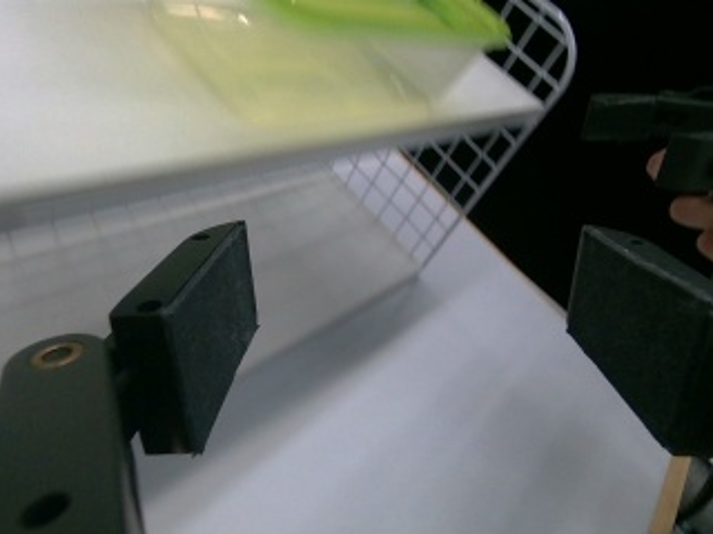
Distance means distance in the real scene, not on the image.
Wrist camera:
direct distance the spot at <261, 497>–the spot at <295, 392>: 7.5 cm
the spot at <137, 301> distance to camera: 7.6 cm
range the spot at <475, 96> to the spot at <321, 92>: 12.2 cm
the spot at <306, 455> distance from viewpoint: 32.0 cm
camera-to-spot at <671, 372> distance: 7.7 cm
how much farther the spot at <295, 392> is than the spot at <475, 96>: 6.0 cm
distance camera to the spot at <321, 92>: 20.7 cm
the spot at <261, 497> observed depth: 29.2 cm
